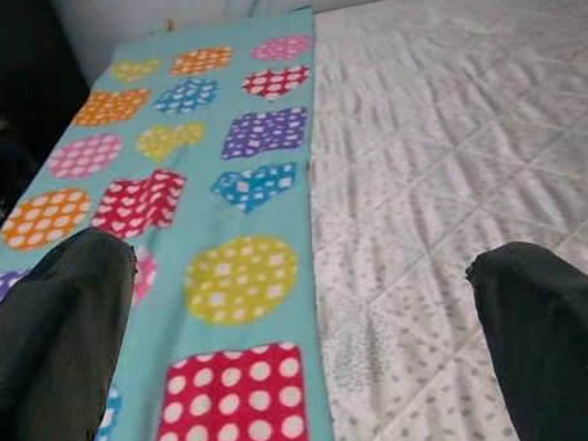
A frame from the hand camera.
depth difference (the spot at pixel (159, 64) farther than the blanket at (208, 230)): 0.451 meters
